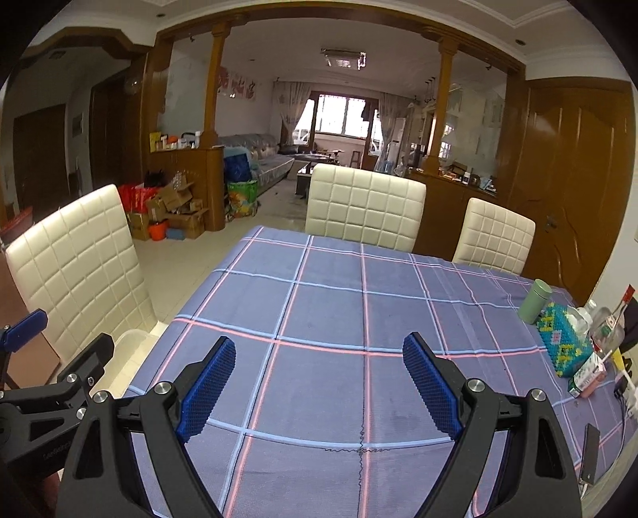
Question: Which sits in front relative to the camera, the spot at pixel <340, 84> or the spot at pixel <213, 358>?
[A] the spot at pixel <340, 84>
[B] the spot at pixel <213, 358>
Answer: [B]

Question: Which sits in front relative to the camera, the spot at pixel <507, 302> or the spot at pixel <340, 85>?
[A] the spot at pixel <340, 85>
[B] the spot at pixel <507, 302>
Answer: [B]

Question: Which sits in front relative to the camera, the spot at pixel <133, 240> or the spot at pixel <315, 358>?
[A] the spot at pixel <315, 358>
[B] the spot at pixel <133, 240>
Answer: [A]

